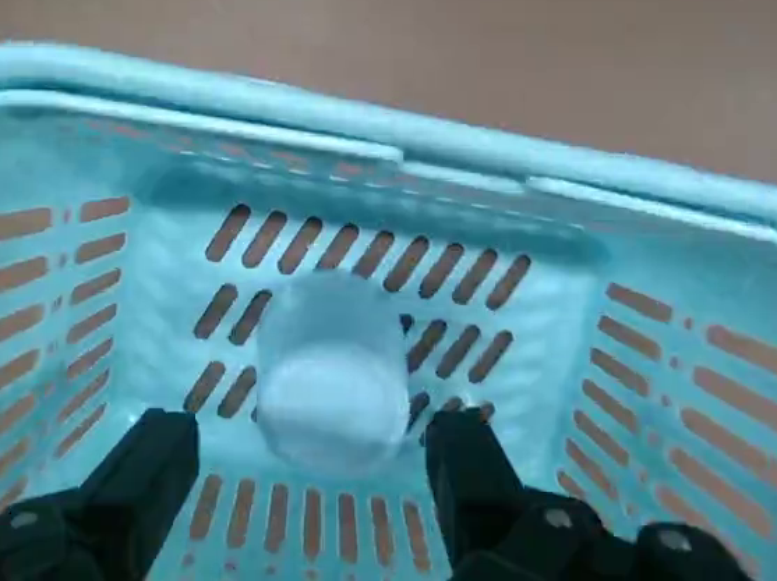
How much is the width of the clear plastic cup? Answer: 57 millimeters, roughly.
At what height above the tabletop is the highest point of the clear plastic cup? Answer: Its top is 84 millimeters up.
